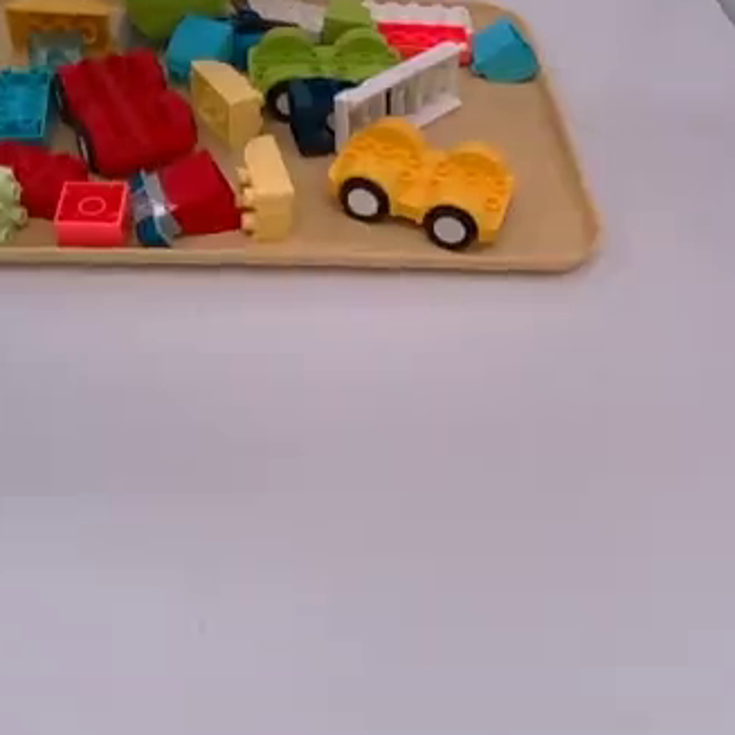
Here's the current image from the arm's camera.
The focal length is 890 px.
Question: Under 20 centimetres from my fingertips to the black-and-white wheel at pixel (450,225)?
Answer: No

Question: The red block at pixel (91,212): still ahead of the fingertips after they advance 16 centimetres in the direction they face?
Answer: Yes

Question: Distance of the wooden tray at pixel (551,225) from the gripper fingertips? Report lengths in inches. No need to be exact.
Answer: 16 inches

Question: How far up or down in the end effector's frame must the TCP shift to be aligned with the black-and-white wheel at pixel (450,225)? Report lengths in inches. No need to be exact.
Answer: Down by 4 inches

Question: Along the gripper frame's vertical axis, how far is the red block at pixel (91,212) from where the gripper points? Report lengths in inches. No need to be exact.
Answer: Down by 3 inches

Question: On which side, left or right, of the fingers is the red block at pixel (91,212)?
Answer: Left

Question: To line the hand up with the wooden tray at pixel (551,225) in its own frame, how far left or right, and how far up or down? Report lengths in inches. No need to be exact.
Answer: Right by 4 inches, down by 4 inches

